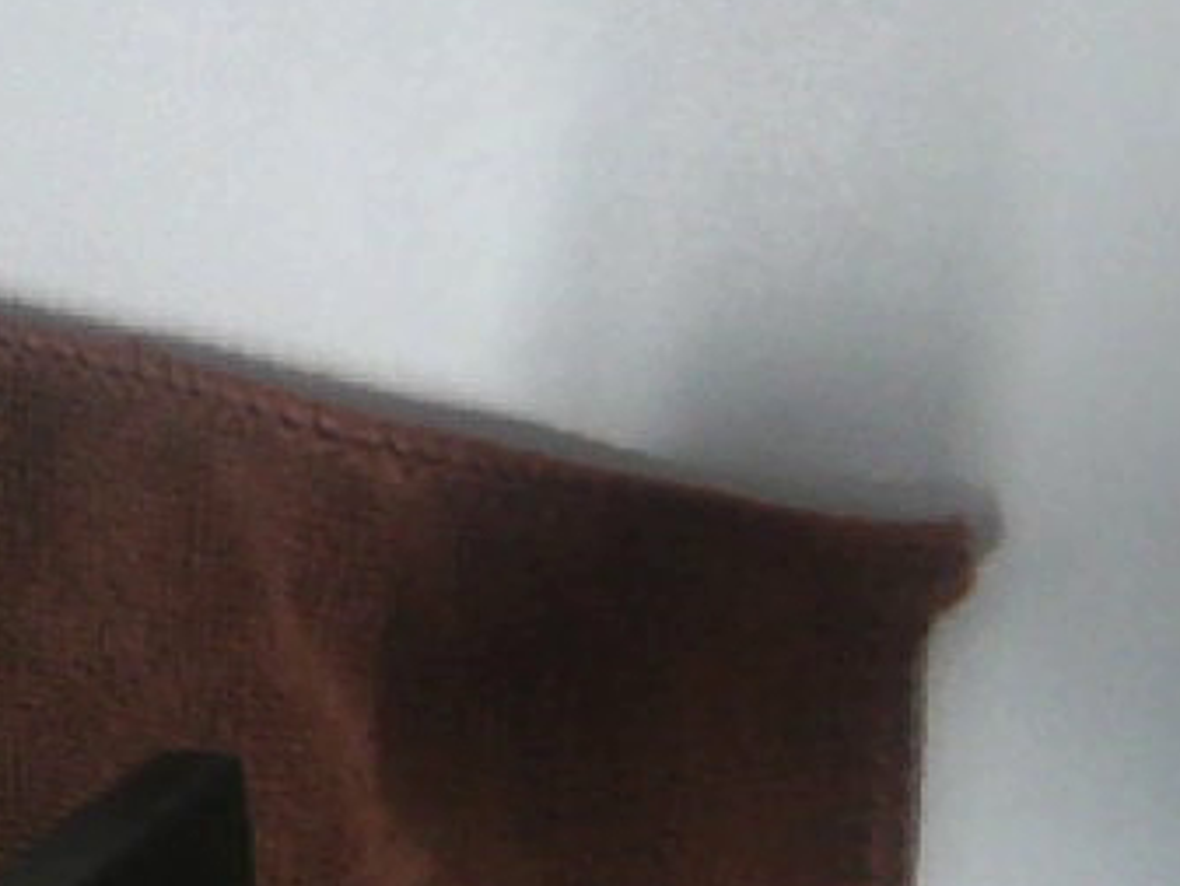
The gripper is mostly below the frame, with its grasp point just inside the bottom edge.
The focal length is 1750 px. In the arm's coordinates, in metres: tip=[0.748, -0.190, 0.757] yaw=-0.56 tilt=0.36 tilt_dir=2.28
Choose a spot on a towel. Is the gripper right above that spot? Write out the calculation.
Towel: at (341, 800)
Where the gripper would land: (799, 822)
Error right in the image ≈ -0.039 m
Error up in the image ≈ -0.004 m
Image right, in the arm's axes = (cos(yaw), sin(yaw)) = (cos(-0.56), sin(-0.56)) = (0.847, -0.531)
Image up, in the arm's axes = (-sin(yaw), cos(yaw)) = (0.531, 0.847)
Move = error right × image right + error up × image up = -0.039 × (0.847, -0.531) + (-0.004) × (0.531, 0.847) = (-0.035, 0.017) m
Target = tip + move = (0.748, -0.190) + (-0.035, 0.017) = (0.713, -0.173) m
Length of the move = √((-0.035)² + 0.017²) = 0.039 m
Lined up (within 0.02 m)? 0.039 ≥ 0.02, so no
